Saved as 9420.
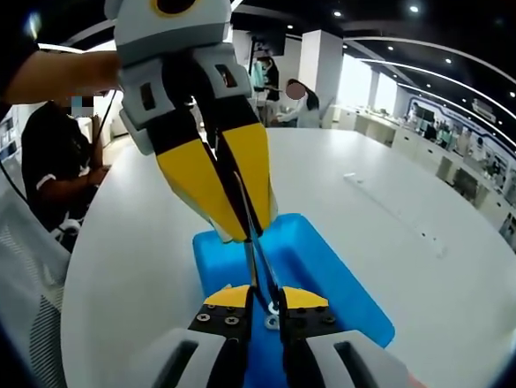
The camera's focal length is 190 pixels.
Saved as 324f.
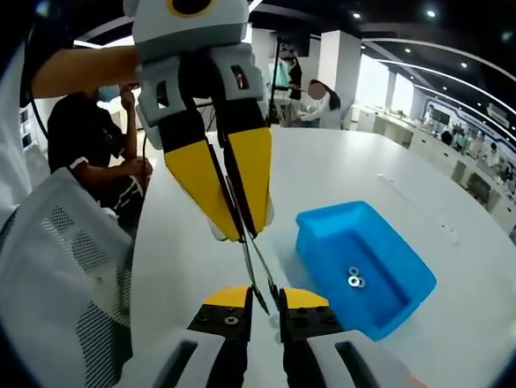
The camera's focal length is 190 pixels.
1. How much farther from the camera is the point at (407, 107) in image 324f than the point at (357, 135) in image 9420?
116.2 in.
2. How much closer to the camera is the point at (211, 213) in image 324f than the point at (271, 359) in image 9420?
1.5 in.
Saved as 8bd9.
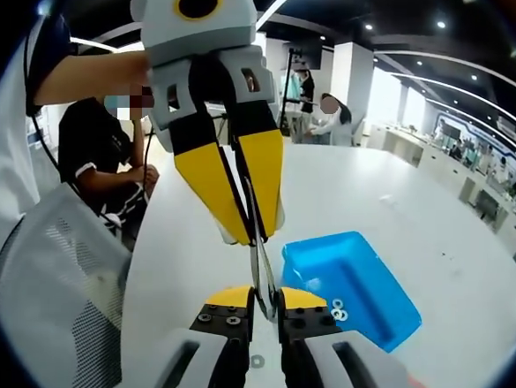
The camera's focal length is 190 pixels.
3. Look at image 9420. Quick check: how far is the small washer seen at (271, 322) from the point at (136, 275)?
About 6.4 in.
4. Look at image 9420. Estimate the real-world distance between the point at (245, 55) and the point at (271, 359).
About 86.0 in.
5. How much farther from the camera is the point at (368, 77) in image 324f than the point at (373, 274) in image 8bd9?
127.6 in.
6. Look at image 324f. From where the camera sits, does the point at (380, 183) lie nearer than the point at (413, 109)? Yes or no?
Yes.
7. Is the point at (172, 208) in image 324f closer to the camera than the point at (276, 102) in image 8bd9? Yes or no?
No.
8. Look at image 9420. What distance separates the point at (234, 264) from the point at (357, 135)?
About 38.8 in.
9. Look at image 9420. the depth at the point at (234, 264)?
About 7.7 in.
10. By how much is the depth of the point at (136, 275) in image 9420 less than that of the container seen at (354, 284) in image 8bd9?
1.7 in.
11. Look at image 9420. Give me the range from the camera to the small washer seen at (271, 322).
About 5.7 in.
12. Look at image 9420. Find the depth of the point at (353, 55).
About 133.4 in.
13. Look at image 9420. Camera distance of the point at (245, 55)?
About 62.5 in.
